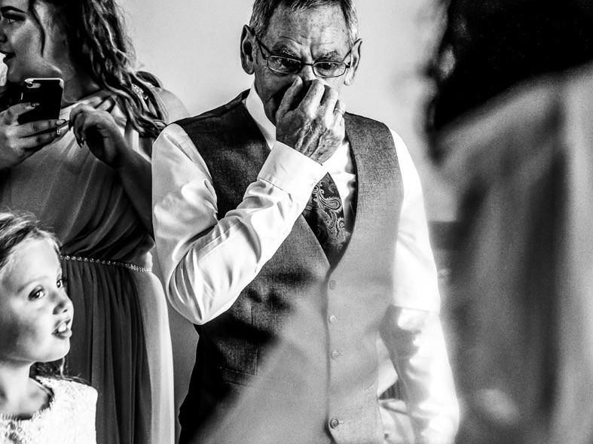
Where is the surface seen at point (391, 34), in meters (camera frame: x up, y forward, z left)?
(0.39, 2.10, -0.20)

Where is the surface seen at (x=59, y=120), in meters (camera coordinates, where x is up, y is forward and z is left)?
(0.22, 2.21, 0.52)

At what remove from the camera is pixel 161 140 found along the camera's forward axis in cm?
203

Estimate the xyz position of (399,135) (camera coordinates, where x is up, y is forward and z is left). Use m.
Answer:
(0.18, 2.08, -0.21)

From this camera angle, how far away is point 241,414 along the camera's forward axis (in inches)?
77.5

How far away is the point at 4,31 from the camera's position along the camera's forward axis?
2.26m

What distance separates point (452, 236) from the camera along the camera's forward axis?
2.03 metres

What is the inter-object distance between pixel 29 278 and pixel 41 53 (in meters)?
0.63

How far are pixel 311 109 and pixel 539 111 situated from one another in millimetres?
479

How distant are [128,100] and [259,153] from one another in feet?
1.32

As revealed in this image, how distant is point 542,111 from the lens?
6.74ft

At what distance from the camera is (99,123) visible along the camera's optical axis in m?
2.18

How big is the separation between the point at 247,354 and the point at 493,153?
0.63 m

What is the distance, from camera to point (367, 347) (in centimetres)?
200

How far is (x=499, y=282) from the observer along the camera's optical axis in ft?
6.63

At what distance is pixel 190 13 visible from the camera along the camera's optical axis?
2.21 m

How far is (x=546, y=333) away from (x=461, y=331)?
162 millimetres

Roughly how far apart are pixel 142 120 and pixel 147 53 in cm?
15
